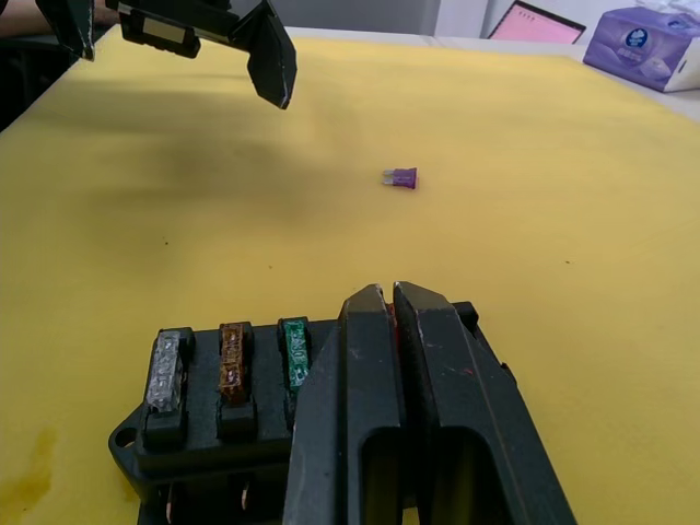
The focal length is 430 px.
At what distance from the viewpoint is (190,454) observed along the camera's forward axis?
93 millimetres

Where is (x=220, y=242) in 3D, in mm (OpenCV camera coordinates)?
(-53, -8, 174)

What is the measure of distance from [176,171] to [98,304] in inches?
3.66

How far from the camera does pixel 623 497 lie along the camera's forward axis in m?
0.109

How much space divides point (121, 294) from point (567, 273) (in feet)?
0.565

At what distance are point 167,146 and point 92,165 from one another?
0.039 meters

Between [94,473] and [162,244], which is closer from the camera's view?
[94,473]

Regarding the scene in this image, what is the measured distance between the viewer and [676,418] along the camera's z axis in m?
0.129

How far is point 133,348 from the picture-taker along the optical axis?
131 mm

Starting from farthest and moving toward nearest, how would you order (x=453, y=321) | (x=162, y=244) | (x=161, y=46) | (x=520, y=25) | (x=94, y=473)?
(x=520, y=25), (x=161, y=46), (x=162, y=244), (x=94, y=473), (x=453, y=321)

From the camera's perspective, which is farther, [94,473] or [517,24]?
[517,24]

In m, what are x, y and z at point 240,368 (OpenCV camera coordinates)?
(-0.026, 0.025, 0.103)

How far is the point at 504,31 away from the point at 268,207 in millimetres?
1273

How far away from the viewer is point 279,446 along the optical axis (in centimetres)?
9.6

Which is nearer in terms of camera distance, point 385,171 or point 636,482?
point 636,482

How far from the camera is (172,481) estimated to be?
0.094 metres

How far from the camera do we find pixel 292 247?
17.5cm

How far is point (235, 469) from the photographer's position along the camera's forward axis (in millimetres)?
96

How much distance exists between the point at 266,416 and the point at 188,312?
0.059 metres

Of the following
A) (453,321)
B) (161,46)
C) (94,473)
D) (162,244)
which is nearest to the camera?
(453,321)

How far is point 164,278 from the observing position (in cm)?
15.5

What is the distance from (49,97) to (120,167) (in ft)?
0.387

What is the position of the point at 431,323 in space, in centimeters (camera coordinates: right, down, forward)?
(1.4, 1.1, 7.6)
